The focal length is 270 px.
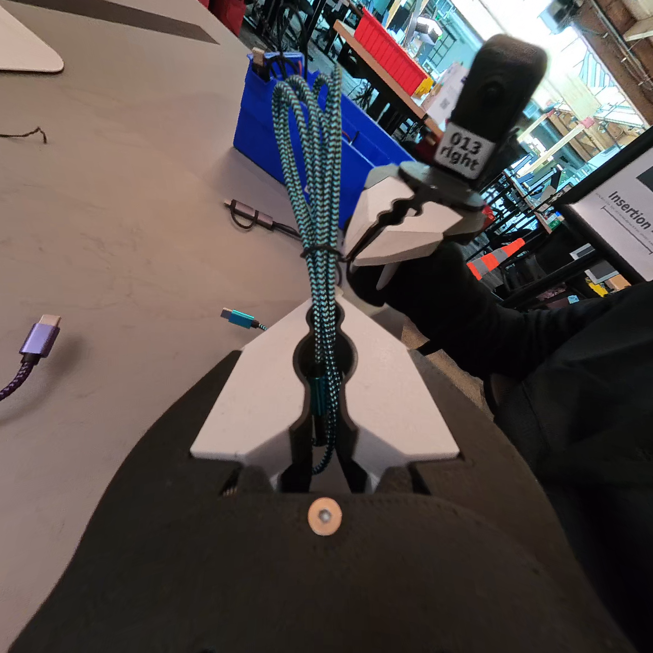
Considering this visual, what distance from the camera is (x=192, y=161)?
0.321m

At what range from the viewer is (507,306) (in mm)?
564

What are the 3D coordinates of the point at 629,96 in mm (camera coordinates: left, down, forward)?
(-4980, -3785, 4500)

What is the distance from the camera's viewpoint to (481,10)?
4.636 meters

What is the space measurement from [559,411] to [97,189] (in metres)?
0.447

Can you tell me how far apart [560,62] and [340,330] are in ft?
26.033

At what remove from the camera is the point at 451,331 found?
0.341 meters

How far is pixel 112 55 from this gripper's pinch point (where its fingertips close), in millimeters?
454

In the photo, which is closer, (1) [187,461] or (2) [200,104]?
(1) [187,461]

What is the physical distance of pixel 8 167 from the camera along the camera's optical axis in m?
0.202

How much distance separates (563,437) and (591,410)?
0.033 m

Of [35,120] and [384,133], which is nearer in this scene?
[35,120]

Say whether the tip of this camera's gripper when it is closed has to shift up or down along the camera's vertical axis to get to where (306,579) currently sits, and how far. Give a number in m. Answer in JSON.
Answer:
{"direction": "down", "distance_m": 0.054}

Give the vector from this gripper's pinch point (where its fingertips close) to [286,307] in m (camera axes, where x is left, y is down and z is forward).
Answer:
(0.042, -0.005, 0.135)

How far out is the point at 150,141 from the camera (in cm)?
29.8

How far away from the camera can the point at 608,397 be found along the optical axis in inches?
8.89

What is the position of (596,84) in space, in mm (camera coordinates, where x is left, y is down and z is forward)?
(-4693, -4214, 4764)

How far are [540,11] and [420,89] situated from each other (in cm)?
581.4

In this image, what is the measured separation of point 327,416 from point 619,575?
0.187 m

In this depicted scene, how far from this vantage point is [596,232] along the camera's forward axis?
1.510 ft

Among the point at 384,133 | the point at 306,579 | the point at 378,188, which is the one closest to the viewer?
the point at 306,579

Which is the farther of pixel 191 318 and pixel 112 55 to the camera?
pixel 112 55

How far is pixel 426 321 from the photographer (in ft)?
1.102

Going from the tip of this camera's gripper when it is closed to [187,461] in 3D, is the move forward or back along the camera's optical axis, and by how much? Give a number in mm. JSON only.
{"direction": "back", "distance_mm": 90}

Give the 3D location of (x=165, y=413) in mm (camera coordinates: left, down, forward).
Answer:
(43, 23, 73)

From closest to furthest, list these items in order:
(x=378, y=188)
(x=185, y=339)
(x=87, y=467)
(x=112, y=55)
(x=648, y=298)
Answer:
(x=87, y=467) < (x=378, y=188) < (x=185, y=339) < (x=648, y=298) < (x=112, y=55)

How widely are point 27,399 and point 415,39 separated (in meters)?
4.076
